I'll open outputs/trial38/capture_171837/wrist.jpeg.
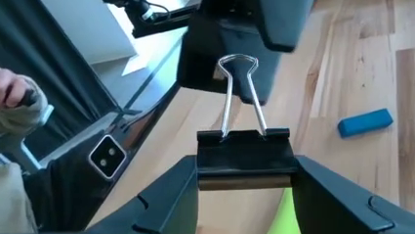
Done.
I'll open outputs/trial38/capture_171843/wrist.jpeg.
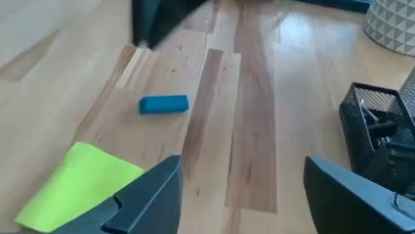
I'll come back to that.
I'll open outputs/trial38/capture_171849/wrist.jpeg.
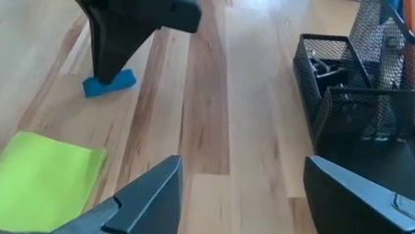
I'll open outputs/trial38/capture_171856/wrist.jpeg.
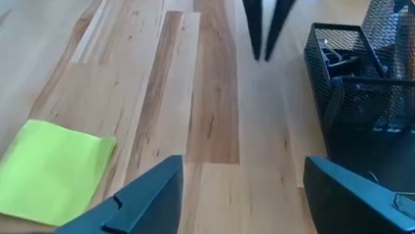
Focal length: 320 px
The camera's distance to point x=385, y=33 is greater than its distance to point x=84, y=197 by 2 inches.
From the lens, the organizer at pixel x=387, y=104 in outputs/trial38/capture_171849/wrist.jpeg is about 10 inches away.
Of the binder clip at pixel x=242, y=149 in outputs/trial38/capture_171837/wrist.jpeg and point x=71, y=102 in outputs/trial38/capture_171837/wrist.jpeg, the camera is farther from point x=71, y=102 in outputs/trial38/capture_171837/wrist.jpeg.
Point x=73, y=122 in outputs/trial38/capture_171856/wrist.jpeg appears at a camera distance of 11 inches.
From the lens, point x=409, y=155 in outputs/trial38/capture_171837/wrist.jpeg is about 10 inches away.
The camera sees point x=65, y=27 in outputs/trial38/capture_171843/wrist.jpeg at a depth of 16 inches.
